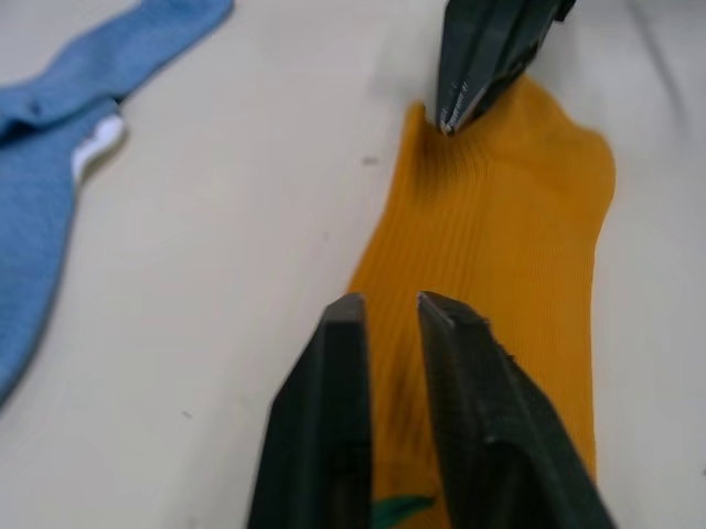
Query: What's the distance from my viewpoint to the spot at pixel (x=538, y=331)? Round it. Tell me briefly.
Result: Relative to the camera, the spot at pixel (x=538, y=331) sits at a depth of 12cm.
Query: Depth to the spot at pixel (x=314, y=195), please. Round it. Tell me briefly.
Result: The spot at pixel (x=314, y=195) is at a depth of 18cm.
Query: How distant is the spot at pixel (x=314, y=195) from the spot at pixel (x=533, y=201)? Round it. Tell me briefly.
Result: distance from the spot at pixel (x=533, y=201) to the spot at pixel (x=314, y=195) is roughly 8cm
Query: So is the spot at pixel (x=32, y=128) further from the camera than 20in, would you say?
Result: No
